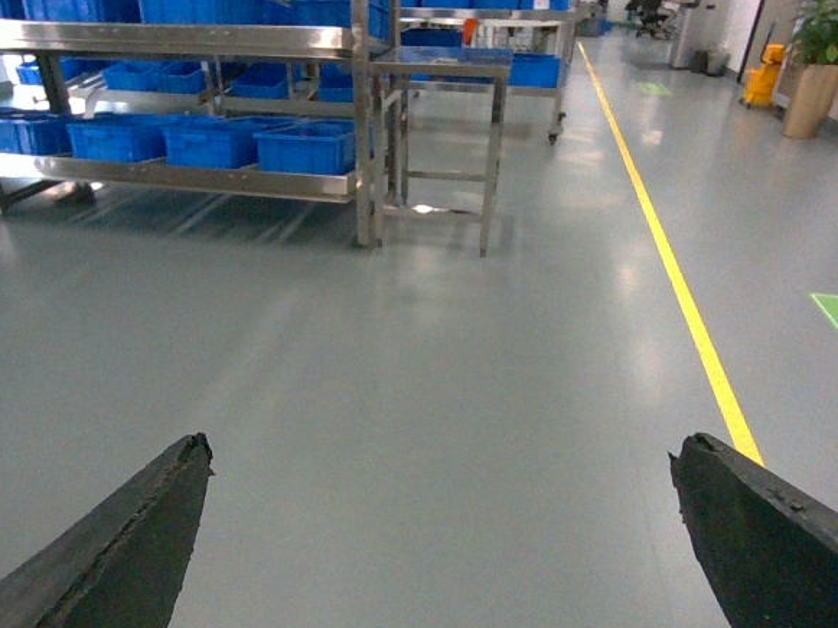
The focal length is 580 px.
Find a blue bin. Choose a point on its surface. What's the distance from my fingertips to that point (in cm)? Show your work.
Where the fingertips would meet: at (438, 451), depth: about 10.1 cm
Blue bin: at (310, 147), depth: about 229.5 cm
Ahead = object depth - fingertip depth = 229.5 - 10.1 = 219.4 cm
Right of the fingertips: about -31.1 cm
Down from the fingertips: about -70.5 cm
Distance = sqrt(ahead^2 + right^2 + down^2) = sqrt(219.4^2 + (-31.1)^2 + (-70.5)^2) = 232.5 cm
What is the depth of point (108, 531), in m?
0.074
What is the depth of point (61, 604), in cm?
6.3
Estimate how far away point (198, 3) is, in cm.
215.7
